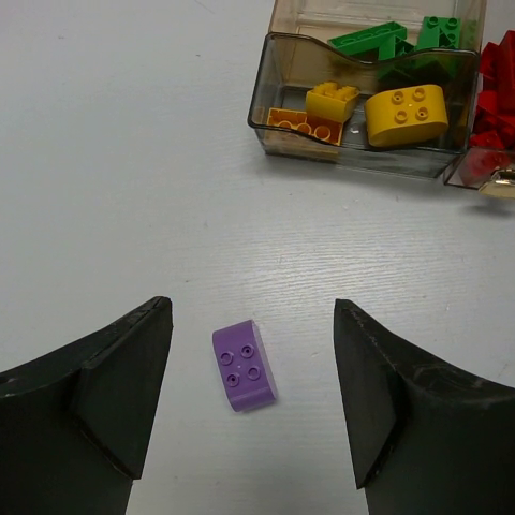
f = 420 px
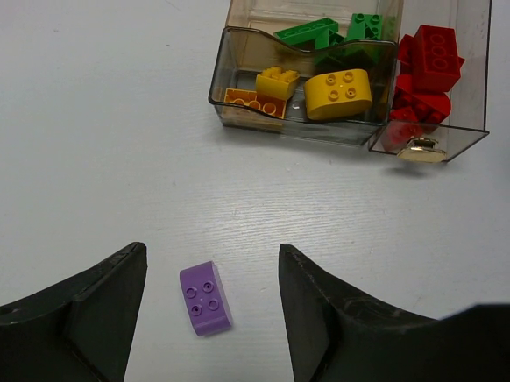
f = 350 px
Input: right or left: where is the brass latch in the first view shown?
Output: Right.
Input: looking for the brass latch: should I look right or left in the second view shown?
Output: Right.
